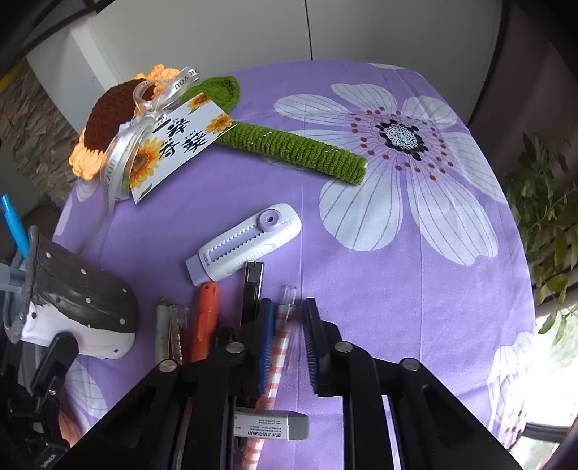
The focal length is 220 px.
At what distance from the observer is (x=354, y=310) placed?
0.123 metres

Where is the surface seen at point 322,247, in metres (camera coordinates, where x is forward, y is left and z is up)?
(0.141, -0.022, 0.000)

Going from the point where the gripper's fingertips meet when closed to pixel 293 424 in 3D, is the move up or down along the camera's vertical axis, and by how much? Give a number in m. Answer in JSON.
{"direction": "down", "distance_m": 0.051}

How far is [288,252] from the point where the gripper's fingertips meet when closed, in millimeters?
36

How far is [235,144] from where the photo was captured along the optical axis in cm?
17.0

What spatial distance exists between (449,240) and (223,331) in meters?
0.163

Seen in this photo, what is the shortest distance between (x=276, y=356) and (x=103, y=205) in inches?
10.05

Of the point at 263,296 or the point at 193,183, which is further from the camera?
the point at 193,183

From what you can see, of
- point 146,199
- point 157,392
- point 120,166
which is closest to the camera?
point 157,392

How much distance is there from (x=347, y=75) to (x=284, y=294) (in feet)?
0.969

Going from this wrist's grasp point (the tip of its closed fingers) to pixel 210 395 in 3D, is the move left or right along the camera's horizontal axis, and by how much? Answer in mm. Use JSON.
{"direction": "left", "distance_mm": 24}

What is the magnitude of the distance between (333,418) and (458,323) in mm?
98

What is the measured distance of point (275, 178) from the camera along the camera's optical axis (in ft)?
0.550

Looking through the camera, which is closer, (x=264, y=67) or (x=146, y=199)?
(x=146, y=199)

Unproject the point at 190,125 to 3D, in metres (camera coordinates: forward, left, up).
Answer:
(0.169, 0.089, 0.112)

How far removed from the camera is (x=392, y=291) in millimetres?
123

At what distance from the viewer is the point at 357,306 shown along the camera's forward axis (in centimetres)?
12.3

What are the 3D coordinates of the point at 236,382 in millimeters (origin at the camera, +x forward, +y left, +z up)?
(69, 18, -49)

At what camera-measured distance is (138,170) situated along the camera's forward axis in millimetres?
162

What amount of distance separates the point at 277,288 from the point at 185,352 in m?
0.073

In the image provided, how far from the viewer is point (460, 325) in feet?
0.348

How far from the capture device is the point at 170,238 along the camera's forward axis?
159 millimetres

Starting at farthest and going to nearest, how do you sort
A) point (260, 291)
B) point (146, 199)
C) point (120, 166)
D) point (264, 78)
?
1. point (264, 78)
2. point (146, 199)
3. point (120, 166)
4. point (260, 291)

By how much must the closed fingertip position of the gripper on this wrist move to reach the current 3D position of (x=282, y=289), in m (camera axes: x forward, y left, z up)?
(0.004, 0.004, 0.011)

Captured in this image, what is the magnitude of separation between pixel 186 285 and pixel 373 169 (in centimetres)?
16.5

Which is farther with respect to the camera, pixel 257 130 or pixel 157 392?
pixel 257 130

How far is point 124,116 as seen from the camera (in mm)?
180
